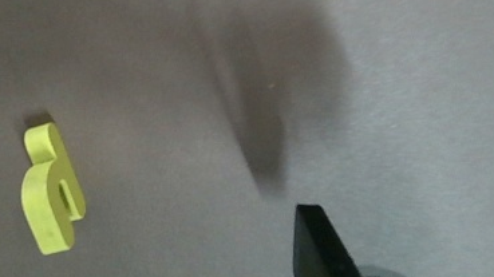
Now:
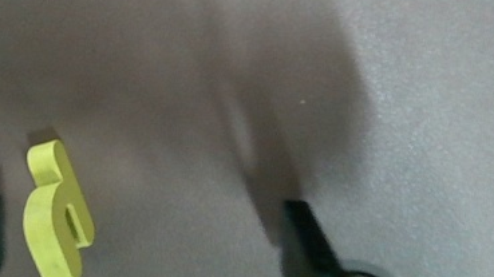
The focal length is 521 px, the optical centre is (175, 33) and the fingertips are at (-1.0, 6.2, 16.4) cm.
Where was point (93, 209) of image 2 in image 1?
[84, 184]
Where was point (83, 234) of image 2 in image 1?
[75, 208]
